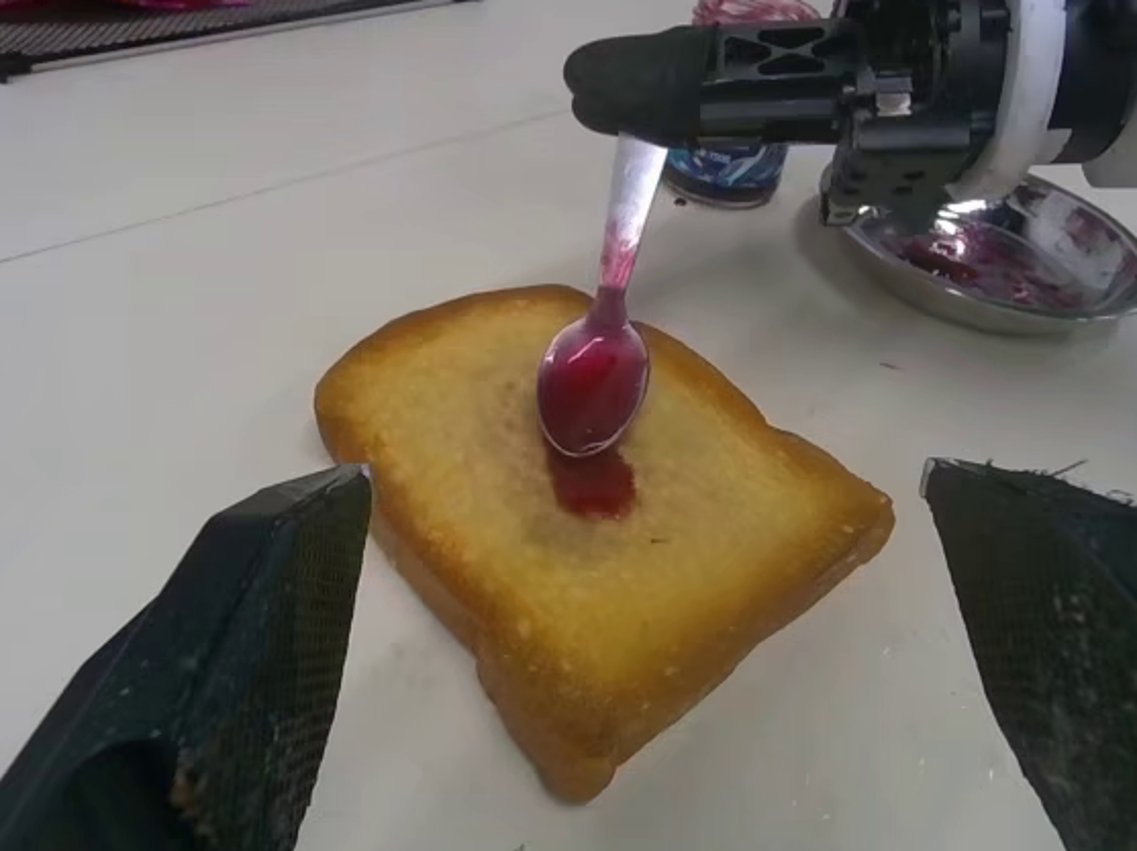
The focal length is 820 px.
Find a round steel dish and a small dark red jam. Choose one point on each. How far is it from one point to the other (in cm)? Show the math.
Round steel dish: at (1009, 260), depth ≈ 35.8 cm
Small dark red jam: at (592, 484), depth ≈ 19.9 cm
Difference in the image plane ≈ 20.5 cm
Depth difference = 35.8 − 19.9 = 15.9 cm
Total distance = √(difference in the image plane² + depth difference²) = √(20.5² + 15.9²) = 25.9 cm
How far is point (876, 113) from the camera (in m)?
0.208
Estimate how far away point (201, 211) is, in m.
0.312
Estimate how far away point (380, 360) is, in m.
0.225
